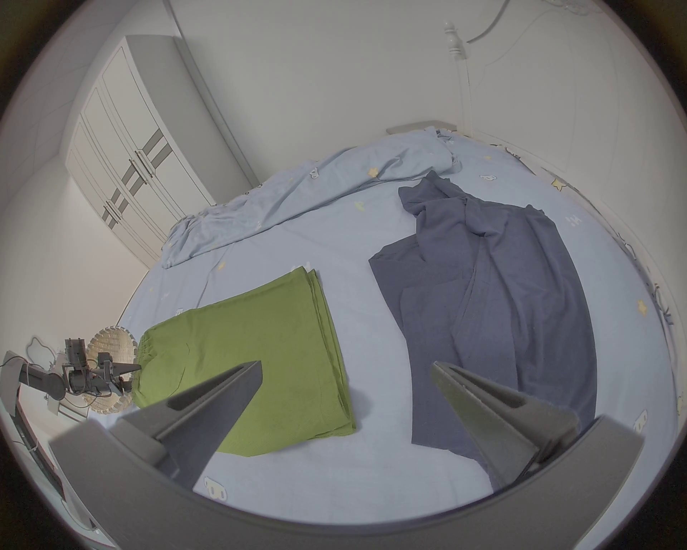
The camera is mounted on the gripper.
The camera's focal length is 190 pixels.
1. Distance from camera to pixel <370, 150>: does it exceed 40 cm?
yes
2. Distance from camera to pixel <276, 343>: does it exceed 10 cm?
yes
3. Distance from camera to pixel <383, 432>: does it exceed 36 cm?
no
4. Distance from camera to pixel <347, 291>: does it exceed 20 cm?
yes
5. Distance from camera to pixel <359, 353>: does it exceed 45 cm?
no
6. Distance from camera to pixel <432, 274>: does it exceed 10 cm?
yes
